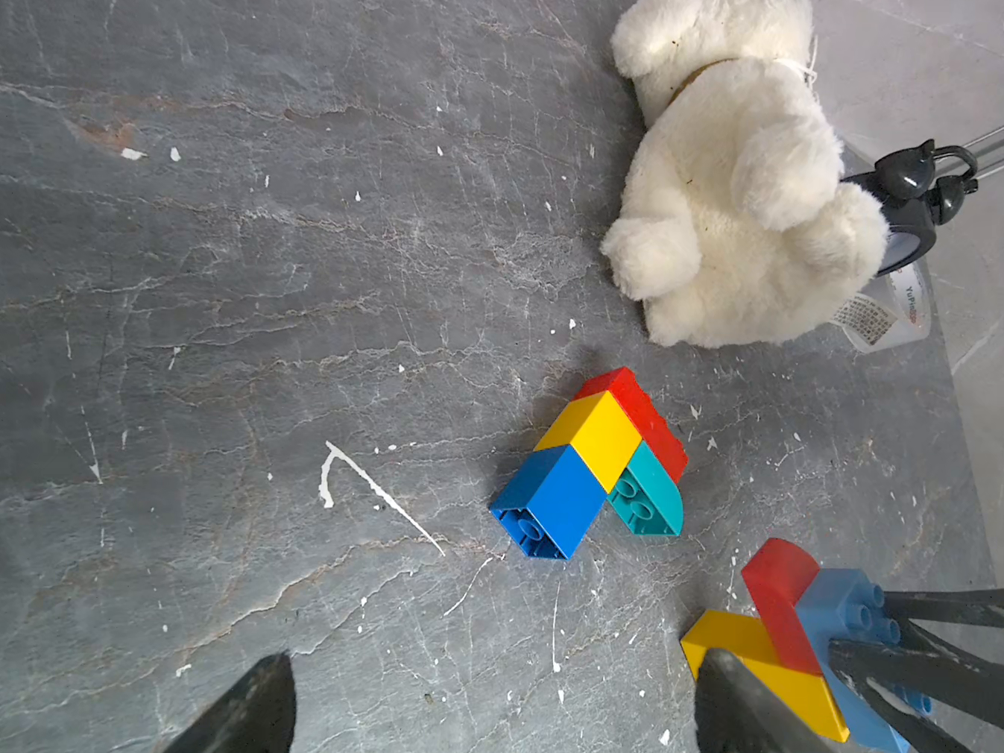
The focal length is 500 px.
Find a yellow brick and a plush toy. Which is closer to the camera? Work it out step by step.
Yellow brick: at (806, 692), depth ~ 23.1 cm
Plush toy: at (742, 241), depth ~ 29.0 cm
Depths: 23.1 < 29.0
Answer: yellow brick
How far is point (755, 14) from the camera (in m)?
0.299
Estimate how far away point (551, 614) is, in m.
0.250
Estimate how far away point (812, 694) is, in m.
0.228
